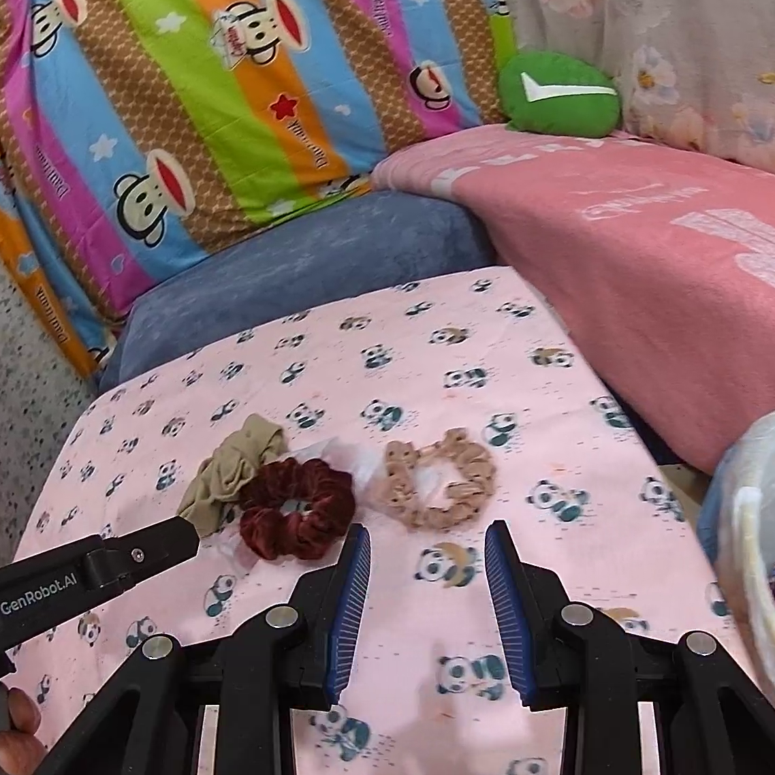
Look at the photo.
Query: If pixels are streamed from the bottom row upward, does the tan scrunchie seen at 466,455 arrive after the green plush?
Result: no
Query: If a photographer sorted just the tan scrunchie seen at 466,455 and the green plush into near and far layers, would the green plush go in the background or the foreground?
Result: the background
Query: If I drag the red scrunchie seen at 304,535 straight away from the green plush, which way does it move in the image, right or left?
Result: left
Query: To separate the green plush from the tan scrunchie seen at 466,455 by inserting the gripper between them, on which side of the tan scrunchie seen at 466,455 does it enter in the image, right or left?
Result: right
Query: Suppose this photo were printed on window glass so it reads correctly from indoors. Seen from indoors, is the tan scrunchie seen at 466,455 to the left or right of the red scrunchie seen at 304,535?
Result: right
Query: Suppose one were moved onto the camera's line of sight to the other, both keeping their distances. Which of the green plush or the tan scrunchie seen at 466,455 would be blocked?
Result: the green plush
